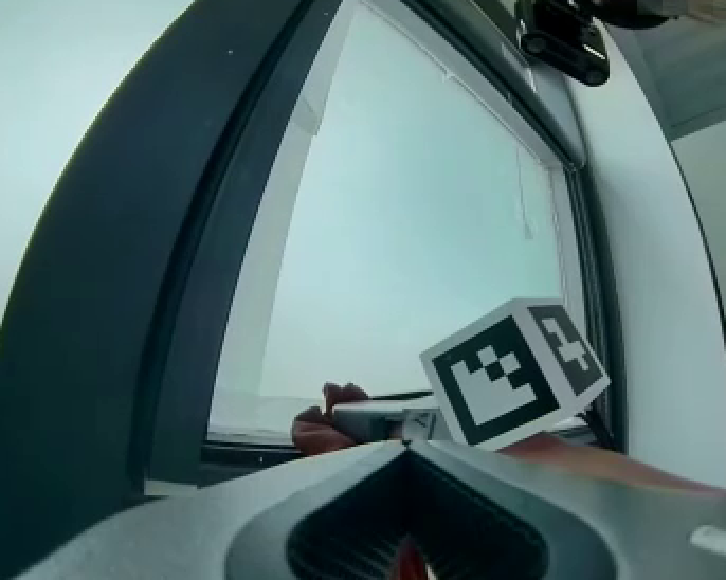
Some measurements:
<question>How far from the camera would you say the spot at pixel x=244, y=324 is? Answer in centimeters. No need to be exact. Number only.</question>
<answer>30</answer>
<question>Say whether the spot at pixel x=185, y=305 is located less than 8 centimeters from the camera that shot this.</question>
<answer>no</answer>
<question>From where this photo was taken, how far away is the spot at pixel x=466, y=350? Answer in centimeters. No need to be exact. Number only.</question>
<answer>16</answer>
<question>the depth at the spot at pixel x=614, y=331? Answer in centimeters. No need to be exact. Number only.</question>
<answer>65</answer>
<question>Can you tell me which is farther away, the spot at pixel x=318, y=435 or the spot at pixel x=240, y=458?</question>
<answer>spot at pixel x=318, y=435</answer>
<question>Find the distance between the spot at pixel x=216, y=291 and the camera. Answer in centimeters. No need to be exact. Number only.</question>
<answer>21</answer>
